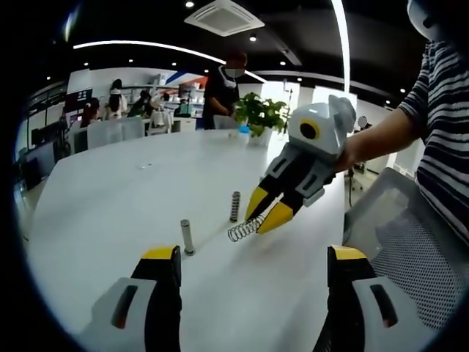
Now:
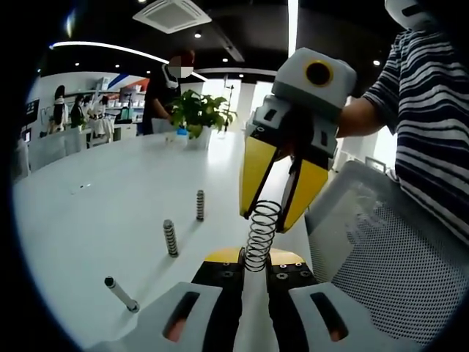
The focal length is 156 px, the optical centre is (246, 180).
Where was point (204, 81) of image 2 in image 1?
[263, 83]
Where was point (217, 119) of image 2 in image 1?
[277, 121]
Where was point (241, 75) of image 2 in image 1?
[299, 79]
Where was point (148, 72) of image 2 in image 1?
[206, 71]
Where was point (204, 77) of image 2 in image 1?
[263, 79]
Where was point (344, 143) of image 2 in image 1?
[398, 157]
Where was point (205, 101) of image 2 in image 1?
[267, 104]
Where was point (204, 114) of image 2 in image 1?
[266, 115]
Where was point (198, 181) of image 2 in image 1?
[258, 173]
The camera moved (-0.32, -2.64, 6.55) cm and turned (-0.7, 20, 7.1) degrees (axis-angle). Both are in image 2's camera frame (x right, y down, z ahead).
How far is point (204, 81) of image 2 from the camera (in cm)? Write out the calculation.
Match in image 1: (263, 83)
Lens distortion: too large to triangulate
Estimated depth ≈ 378.9 cm
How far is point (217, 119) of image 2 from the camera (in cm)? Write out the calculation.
Match in image 1: (277, 121)
Lens distortion: too large to triangulate
Estimated depth ≈ 71.6 cm
